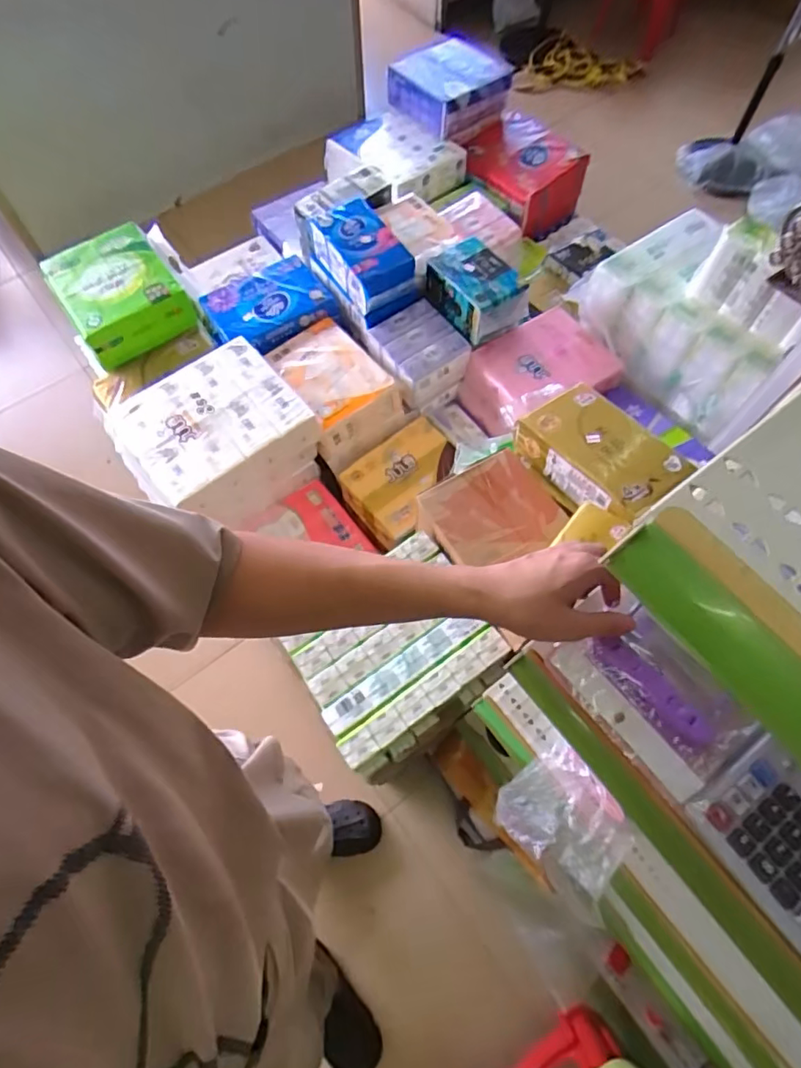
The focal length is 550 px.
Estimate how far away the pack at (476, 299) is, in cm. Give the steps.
Opposite edges: (444, 248), (518, 324)
Actual size ≈ 25.3 cm
Size in pixels = √((518 − 444)² + (324 − 248)²) = 106 px
Depth = focal length × actual size ÷ size in pixels = 550 × 25.3 ÷ 106 = 131.3 cm
